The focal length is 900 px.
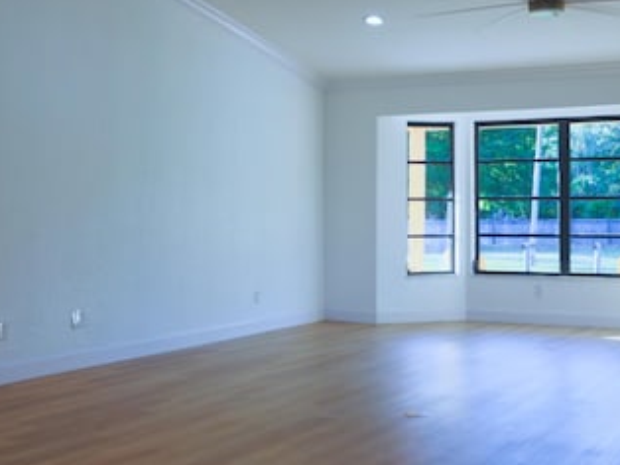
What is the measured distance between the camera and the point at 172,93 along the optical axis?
7.59 metres

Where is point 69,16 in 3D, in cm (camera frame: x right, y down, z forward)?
(-177, -159, 655)

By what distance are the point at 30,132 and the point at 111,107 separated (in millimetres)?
849

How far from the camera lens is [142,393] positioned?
5762 mm

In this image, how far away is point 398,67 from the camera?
369 inches

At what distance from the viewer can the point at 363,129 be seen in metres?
9.93

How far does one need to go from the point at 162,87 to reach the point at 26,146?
1.59 meters

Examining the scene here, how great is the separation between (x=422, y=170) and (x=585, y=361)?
363cm

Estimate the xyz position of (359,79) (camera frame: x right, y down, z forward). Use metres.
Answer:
(0.54, -1.69, 9.89)

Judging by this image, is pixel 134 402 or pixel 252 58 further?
pixel 252 58

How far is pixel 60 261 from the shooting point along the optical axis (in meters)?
6.46

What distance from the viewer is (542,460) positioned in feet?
13.9

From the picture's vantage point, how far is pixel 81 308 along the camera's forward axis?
21.8ft

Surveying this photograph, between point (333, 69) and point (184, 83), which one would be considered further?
point (333, 69)

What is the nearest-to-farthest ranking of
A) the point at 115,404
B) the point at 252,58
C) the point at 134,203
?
the point at 115,404 < the point at 134,203 < the point at 252,58

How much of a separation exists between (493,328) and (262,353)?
2.97 meters

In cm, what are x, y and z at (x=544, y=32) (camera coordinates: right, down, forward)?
(209, -179, 801)

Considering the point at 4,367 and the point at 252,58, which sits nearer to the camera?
the point at 4,367

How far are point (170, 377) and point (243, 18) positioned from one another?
3517mm

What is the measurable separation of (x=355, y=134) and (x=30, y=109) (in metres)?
4.47

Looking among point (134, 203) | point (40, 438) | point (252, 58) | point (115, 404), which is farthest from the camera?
point (252, 58)

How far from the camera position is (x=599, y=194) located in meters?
9.76

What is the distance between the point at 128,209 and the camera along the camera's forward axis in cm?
711
